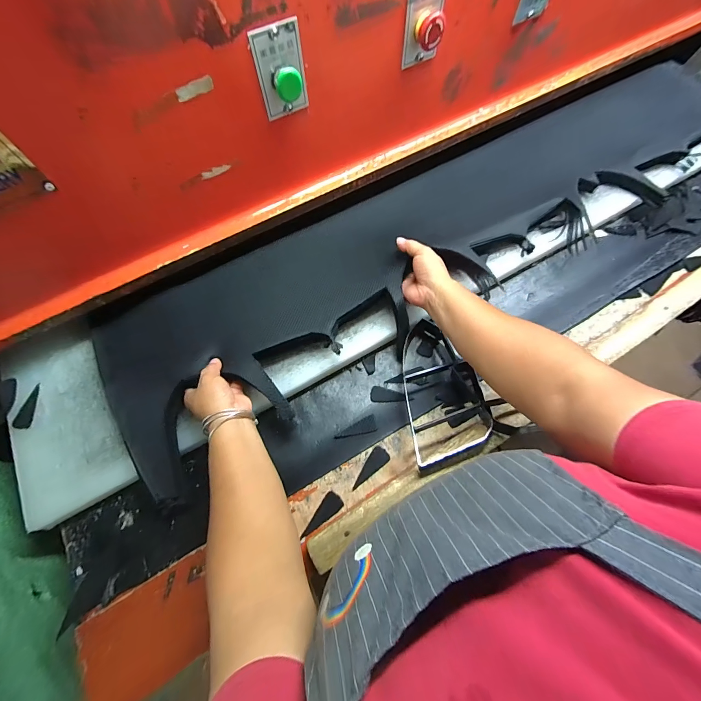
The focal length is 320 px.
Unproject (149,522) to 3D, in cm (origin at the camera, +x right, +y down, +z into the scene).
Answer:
(-29.5, 25.1, 46.3)

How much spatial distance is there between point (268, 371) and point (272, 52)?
0.408 metres

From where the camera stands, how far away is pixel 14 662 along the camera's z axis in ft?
1.241

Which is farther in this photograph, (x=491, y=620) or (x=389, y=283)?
(x=389, y=283)

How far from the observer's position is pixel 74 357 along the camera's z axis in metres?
0.530

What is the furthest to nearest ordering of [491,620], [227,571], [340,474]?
[340,474]
[227,571]
[491,620]

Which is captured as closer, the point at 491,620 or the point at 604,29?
the point at 491,620

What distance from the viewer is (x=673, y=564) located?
0.148 m

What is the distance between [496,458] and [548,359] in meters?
0.138

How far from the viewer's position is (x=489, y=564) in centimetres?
17.6

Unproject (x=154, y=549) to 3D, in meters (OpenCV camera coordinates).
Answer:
(-0.277, 0.281, 0.446)

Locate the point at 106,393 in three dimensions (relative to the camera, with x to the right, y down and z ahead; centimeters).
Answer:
(-37.4, 6.6, 48.6)

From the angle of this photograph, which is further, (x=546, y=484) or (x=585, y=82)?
(x=585, y=82)

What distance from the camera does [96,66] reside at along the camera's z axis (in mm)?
307

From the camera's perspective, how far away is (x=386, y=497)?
42.0 cm

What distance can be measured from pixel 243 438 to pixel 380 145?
53.4 centimetres

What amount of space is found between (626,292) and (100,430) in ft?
2.973

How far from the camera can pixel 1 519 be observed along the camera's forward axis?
460 mm

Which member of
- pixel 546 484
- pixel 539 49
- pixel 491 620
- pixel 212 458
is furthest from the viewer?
pixel 539 49

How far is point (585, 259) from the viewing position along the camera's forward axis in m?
0.617

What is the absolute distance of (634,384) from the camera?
0.285 meters

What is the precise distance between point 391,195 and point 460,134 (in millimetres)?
164
